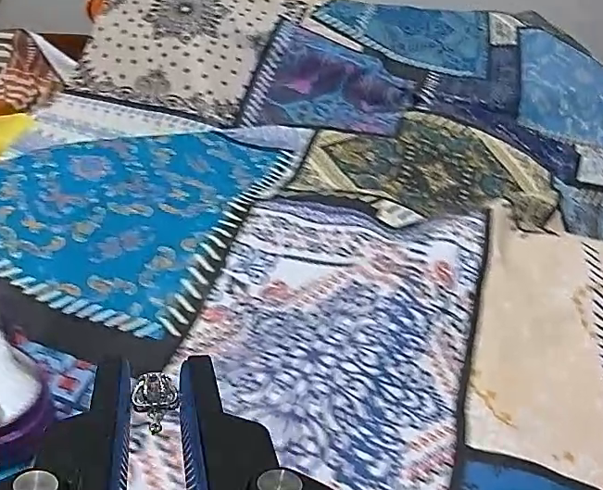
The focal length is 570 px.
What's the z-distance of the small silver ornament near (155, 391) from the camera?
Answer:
28.4cm.
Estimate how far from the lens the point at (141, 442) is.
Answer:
22.2cm.
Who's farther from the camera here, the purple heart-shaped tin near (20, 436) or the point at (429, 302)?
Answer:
The point at (429, 302).
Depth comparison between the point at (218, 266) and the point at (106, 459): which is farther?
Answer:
The point at (218, 266).
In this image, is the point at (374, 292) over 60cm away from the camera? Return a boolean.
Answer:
False
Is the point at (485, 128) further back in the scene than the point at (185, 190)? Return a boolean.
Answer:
True
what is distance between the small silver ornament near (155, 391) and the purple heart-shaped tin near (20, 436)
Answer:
7.6cm.
